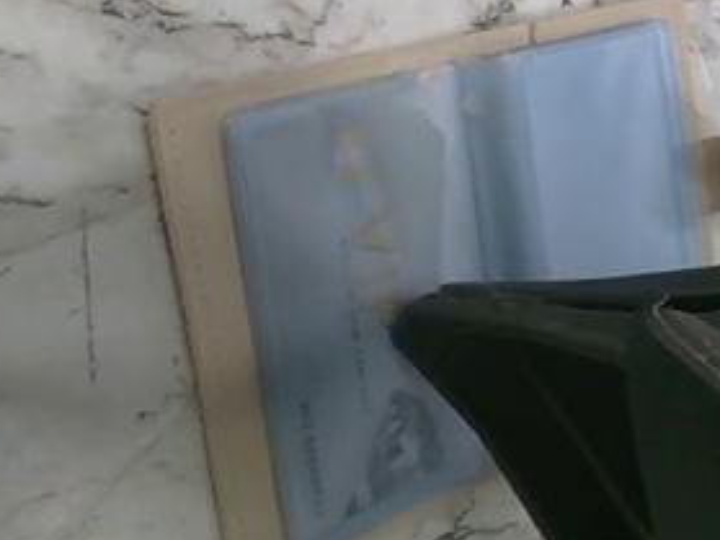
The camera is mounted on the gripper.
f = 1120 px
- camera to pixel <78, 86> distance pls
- 0.202 metres.
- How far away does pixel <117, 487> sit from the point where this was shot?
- 0.214 metres.
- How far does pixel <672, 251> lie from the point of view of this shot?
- 0.304 metres.
